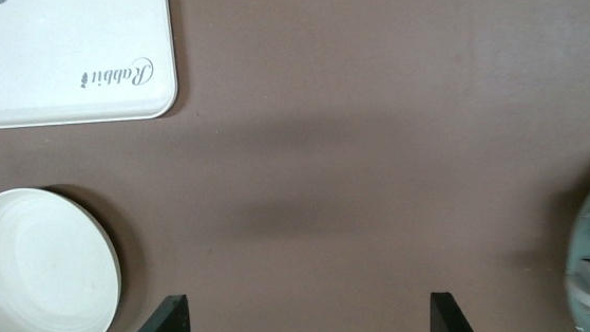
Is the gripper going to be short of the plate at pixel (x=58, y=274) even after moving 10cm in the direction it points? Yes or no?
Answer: yes
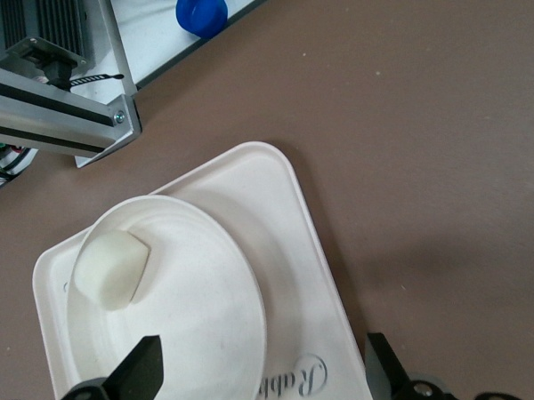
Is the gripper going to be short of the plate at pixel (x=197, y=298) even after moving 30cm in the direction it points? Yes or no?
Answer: no
